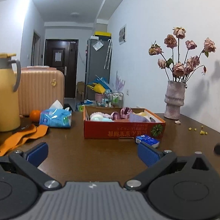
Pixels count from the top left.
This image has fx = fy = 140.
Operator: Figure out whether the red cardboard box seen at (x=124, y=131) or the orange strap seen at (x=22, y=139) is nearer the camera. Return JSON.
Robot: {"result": "orange strap"}
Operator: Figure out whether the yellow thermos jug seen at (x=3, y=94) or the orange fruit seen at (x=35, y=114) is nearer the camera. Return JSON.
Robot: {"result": "yellow thermos jug"}
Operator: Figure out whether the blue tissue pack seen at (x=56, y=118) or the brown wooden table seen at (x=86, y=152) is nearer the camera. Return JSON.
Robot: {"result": "brown wooden table"}
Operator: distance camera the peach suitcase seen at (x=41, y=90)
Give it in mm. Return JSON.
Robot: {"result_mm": 632}
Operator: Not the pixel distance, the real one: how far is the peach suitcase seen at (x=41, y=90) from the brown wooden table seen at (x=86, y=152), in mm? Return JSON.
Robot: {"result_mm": 384}
